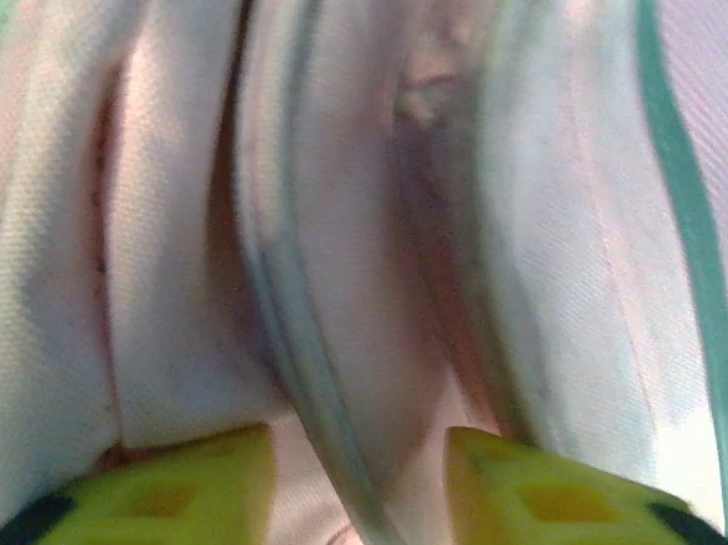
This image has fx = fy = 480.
Prompt: If I drew a straight line from the surface at x=461, y=193 to the surface at x=530, y=272, how long would it be? Tell me briefly.
Response: I get 1.8 cm.

Prompt: depth of the surface at x=461, y=193
Tell me briefly.
Response: I'd say 8.2 cm.

Prompt: What's the as-the-crow-flies distance from the surface at x=166, y=473 to the surface at x=418, y=274? Tell me briefly.
Response: ~5.3 cm

Prompt: Tell me the distance from the viewpoint to the surface at x=418, y=274. Tell me briefly.
Response: Looks like 9.0 cm.

Prompt: Kindly provide the distance between the surface at x=632, y=334 and the surface at x=640, y=89. Tell me briefly.
Response: My estimate is 4.9 cm.

Prompt: How far from the camera would you say the surface at x=640, y=89 is? Tell me briefly.
Response: Estimated at 9.7 cm.

